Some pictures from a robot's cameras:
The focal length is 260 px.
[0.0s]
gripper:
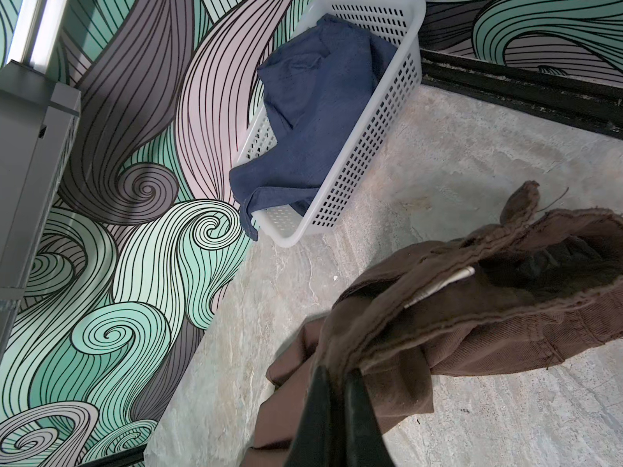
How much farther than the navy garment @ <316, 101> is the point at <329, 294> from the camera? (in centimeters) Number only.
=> 6.0
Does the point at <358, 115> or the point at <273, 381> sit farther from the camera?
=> point at <273, 381>
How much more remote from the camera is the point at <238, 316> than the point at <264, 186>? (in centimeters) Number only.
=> 14.6
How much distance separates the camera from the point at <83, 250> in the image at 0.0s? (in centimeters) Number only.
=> 49.7
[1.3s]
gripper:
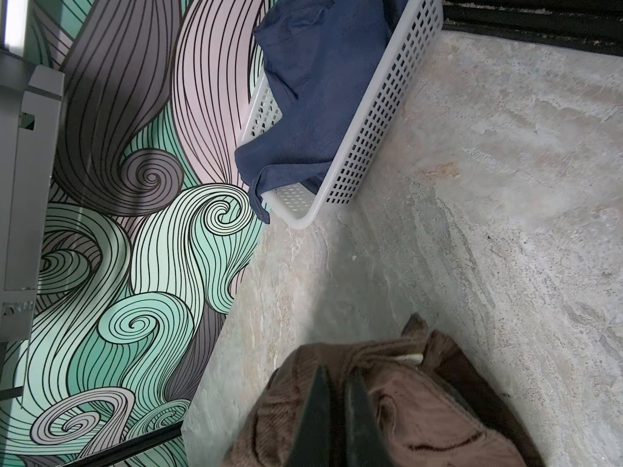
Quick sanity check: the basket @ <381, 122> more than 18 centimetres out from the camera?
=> Yes
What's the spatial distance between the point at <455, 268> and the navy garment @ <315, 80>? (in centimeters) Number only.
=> 28.6
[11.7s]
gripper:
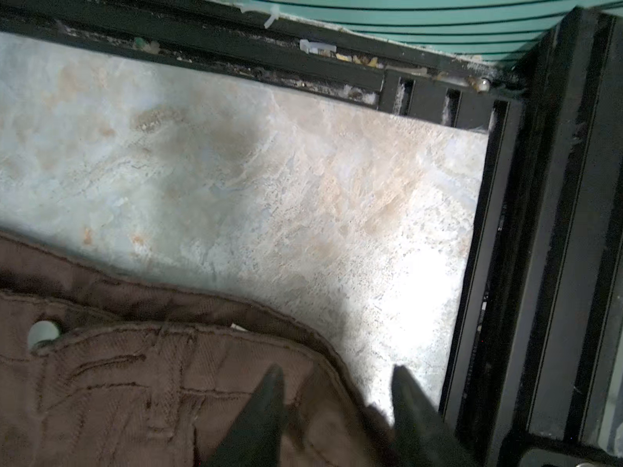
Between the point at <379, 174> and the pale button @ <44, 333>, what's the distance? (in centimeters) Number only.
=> 18.1
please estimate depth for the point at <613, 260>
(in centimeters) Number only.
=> 12.5
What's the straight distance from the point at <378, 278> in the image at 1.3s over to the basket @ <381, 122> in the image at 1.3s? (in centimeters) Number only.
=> 20.4
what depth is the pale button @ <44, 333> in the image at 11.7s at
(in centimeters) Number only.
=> 13.9
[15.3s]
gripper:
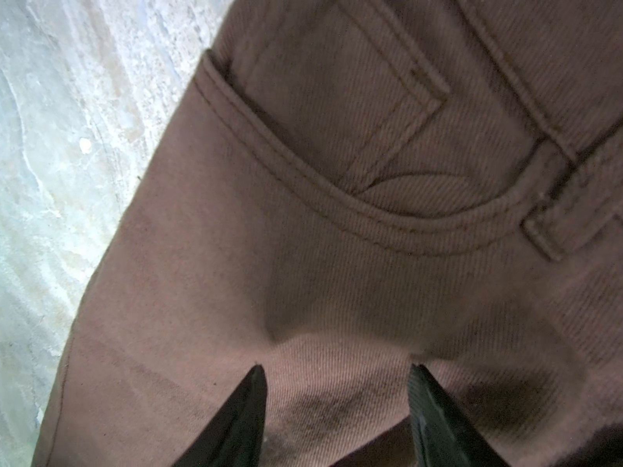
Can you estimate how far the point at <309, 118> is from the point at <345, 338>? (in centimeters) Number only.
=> 7.8
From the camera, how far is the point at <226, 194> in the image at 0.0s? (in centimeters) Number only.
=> 57.6
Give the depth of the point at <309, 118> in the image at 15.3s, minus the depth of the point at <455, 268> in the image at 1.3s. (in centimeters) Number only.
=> -20.5
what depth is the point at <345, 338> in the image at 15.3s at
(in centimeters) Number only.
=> 10.3
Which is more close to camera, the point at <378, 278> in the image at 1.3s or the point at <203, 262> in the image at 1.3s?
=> point at <378, 278> in the image at 1.3s
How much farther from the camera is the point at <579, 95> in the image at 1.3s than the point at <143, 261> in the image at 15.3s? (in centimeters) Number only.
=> 8.3
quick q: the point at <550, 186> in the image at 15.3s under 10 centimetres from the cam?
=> Yes
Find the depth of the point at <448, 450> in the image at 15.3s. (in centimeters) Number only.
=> 6.2
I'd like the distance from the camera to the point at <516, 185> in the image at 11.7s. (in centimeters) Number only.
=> 14.4
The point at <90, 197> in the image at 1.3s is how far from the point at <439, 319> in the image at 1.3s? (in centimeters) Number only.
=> 53.6
